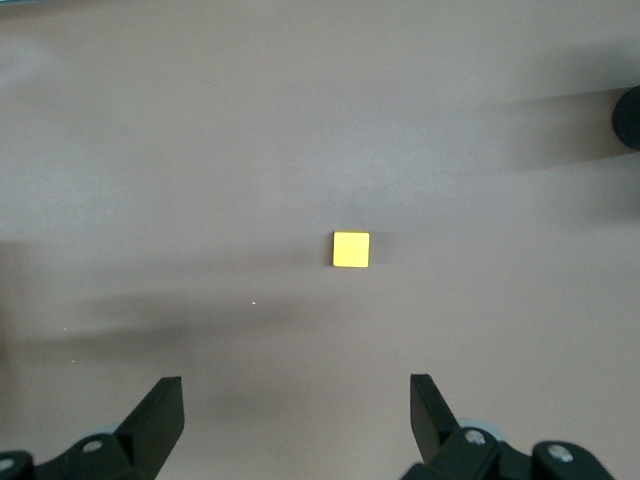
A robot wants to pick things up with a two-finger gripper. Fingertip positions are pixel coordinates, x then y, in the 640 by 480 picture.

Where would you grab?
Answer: [[328, 247], [373, 248]]

